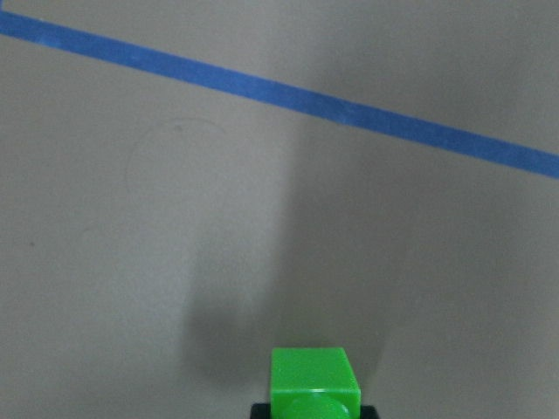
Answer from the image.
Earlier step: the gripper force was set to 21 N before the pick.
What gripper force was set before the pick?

The gripper force was set to 21 N.

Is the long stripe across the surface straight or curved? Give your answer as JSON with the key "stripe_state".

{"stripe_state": "straight"}

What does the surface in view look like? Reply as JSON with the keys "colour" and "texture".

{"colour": "grey", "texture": "smooth"}

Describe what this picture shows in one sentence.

A bright green block is at the bottom edge of the view, above a plain grey surface crossed by a blue line.

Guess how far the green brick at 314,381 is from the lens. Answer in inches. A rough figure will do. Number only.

6

